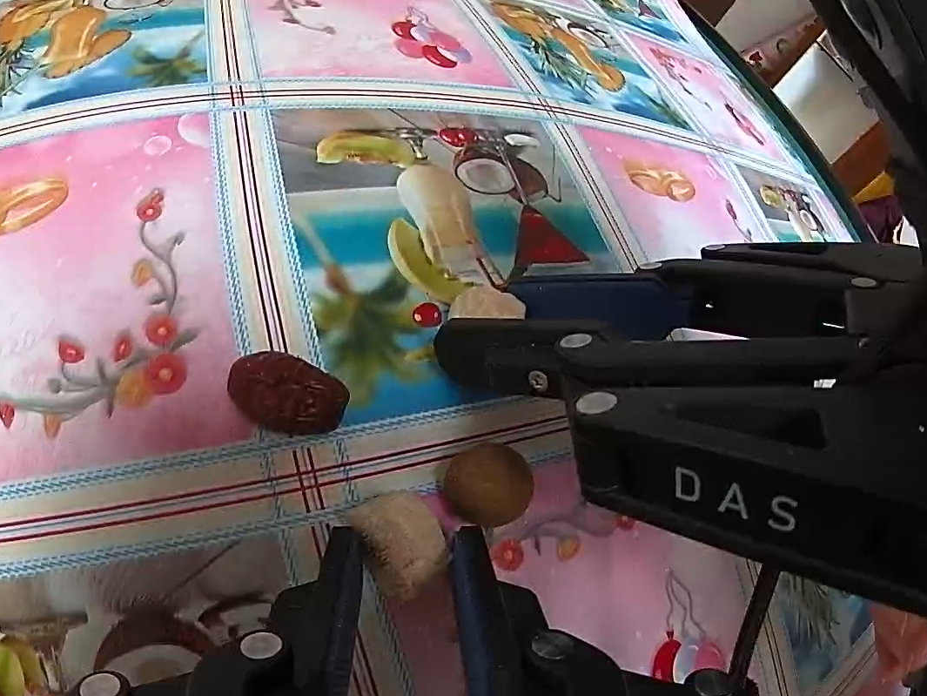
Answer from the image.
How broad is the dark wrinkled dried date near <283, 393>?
My estimate is 1.8 centimeters.
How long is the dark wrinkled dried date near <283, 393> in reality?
About 3.0 centimeters.
